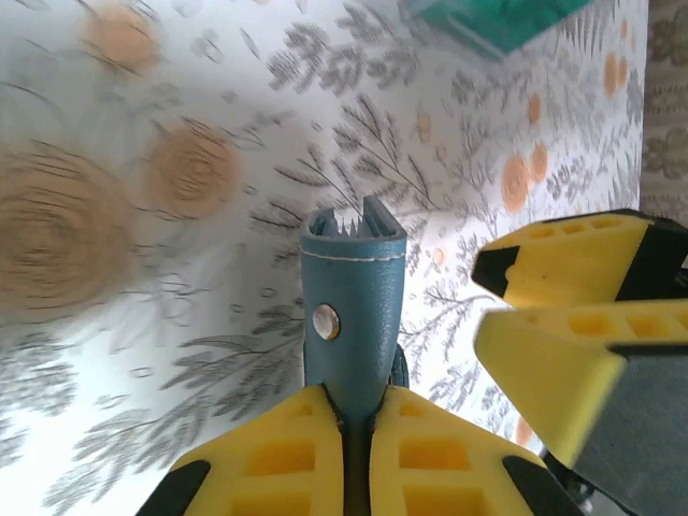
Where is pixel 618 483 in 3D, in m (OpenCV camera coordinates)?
(0.067, 0.055, 0.102)

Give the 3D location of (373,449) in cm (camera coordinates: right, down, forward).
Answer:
(0.4, 3.0, 6.5)

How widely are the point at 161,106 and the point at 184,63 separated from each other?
0.015 meters

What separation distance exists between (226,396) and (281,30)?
0.127m

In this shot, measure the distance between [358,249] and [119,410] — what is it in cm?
9.6

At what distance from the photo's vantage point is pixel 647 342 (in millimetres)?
96

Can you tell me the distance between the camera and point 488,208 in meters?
0.257

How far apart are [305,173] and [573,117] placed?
28.3cm

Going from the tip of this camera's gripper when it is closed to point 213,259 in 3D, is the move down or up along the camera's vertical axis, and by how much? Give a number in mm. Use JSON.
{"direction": "up", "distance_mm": 34}

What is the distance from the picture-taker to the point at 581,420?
3.87 inches

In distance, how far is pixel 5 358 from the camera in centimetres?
10.0

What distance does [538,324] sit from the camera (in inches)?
4.32

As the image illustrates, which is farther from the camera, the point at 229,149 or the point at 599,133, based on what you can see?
the point at 599,133

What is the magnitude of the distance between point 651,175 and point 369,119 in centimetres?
56.0

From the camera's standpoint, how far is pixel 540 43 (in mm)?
282

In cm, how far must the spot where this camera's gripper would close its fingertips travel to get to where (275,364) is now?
7.0

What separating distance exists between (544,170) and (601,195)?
0.152 meters

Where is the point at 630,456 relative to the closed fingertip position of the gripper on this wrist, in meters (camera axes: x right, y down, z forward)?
(0.065, 0.013, 0.005)

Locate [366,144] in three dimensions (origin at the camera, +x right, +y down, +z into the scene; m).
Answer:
(0.008, -0.048, 0.177)

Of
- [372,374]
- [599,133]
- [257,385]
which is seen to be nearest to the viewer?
[372,374]

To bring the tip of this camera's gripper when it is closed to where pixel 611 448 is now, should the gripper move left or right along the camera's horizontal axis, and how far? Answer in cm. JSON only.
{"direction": "right", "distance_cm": 6.1}

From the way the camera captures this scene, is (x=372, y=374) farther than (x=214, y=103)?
No

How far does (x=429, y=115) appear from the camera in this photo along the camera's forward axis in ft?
0.674

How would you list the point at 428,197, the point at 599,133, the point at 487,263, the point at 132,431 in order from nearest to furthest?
the point at 132,431 → the point at 487,263 → the point at 428,197 → the point at 599,133

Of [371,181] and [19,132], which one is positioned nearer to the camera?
[19,132]

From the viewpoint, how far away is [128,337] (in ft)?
0.391

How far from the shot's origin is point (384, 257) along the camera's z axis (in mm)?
71
